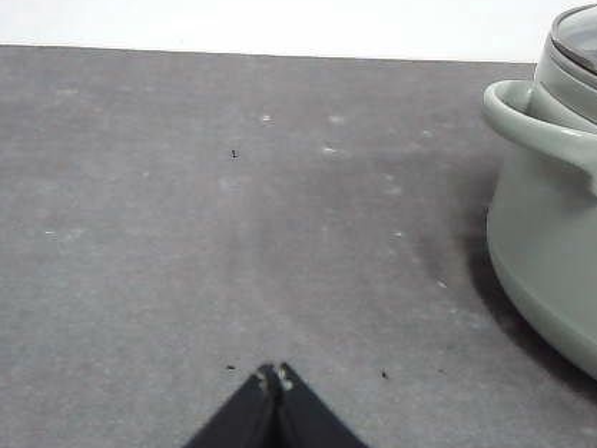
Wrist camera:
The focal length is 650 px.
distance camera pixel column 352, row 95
25.8 inches.
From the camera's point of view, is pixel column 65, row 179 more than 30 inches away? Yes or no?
No.
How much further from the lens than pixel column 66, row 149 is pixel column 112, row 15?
8.8 inches.
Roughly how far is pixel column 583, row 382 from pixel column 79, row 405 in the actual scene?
9.2 inches.
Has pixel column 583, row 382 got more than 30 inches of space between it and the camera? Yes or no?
No.
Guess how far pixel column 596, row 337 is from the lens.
11.1 inches.
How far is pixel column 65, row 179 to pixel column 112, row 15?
13.2 inches.
